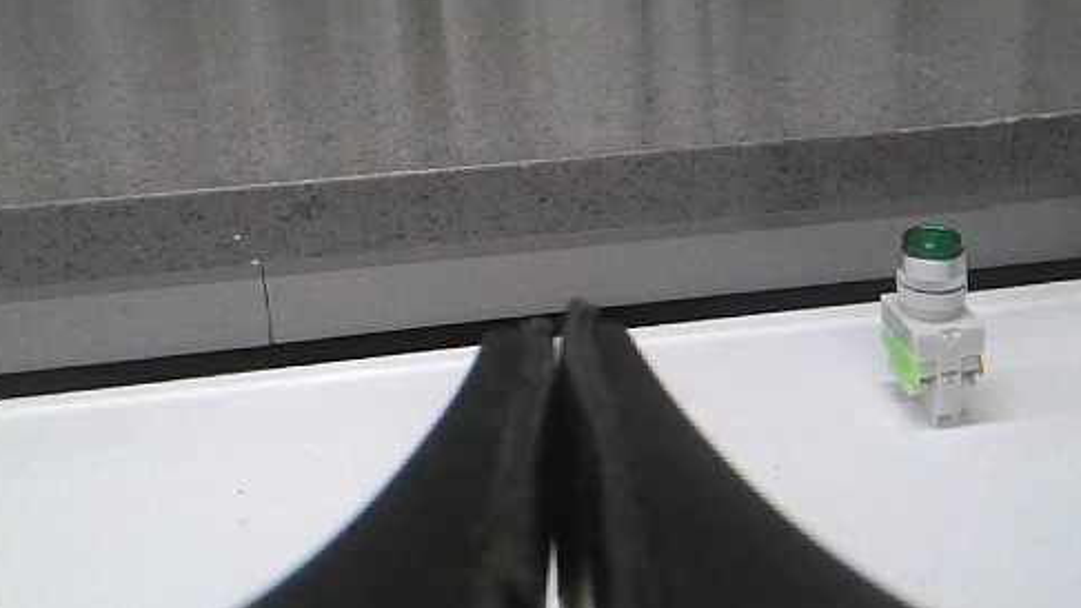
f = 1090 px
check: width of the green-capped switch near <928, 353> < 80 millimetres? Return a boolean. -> true
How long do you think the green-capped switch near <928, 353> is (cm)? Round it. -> 8 centimetres
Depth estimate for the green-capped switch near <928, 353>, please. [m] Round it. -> 0.45 metres
